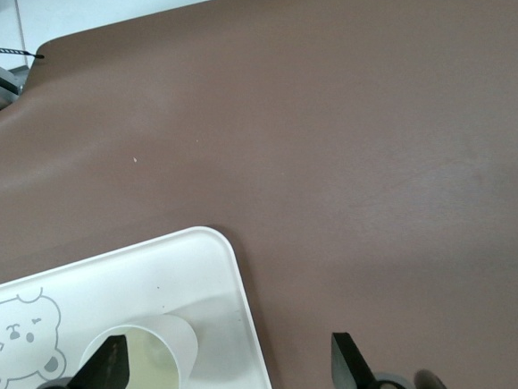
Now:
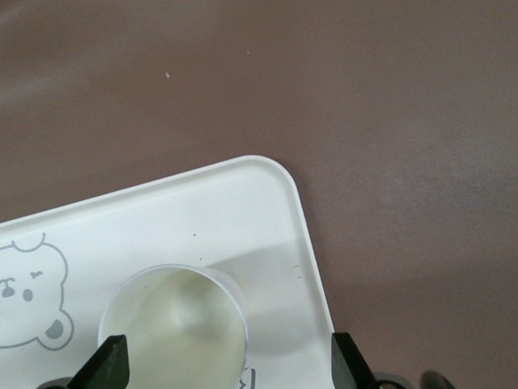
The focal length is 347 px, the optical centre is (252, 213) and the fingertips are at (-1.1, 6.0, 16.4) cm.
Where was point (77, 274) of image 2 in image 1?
[68, 319]
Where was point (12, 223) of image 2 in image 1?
[16, 281]
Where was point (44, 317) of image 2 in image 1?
[43, 354]
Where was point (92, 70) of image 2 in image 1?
[76, 157]
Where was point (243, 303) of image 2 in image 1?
[194, 342]
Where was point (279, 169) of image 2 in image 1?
[220, 237]
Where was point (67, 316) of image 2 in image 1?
[61, 353]
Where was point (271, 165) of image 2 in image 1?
[214, 234]
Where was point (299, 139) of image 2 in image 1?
[238, 210]
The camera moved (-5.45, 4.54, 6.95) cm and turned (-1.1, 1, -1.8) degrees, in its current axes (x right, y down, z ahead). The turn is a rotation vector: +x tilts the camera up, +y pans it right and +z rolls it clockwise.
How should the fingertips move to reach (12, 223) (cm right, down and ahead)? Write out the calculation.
Match in image 1: (16, 281)
Lens distortion: small
With the camera's turn undone = (16, 281) rotated by (1.1, -1, 1.8) degrees = (6, 267)
Shift in y = 267 - 223 = 44 px
Pixels from centre = 267 - 213 = 54 px
Depth = (focal length × move down - pixels from centre × move ahead) / shift = (347 × 4.54 - 54 × 6.95) / 44 = (1575.38 - 375.3) / 44 = 1200.08 / 44 = 27.3 cm
Right of the camera ≈ -19.2 cm
Down from the camera ≈ 0.8 cm
From the fingertips = (right, down, depth) - fingertips = (-19.2, 0.8, 27.3) - (-1.1, 6.0, 16.4) = (-18.1, -5.2, 10.9) cm
Between the fingers? no
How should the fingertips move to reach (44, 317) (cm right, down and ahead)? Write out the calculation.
Match in image 1: (43, 354)
Lens distortion: small, but the shift is too small to rely on once the turn is undone
Estimated depth ≈ 26.6 cm
Right of the camera ≈ -16.2 cm
Down from the camera ≈ 8.0 cm
From the fingertips = (right, down, depth) - fingertips = (-16.2, 8.0, 26.6) - (-1.1, 6.0, 16.4) = (-15.1, 2.0, 10.2) cm
Between the fingers? no
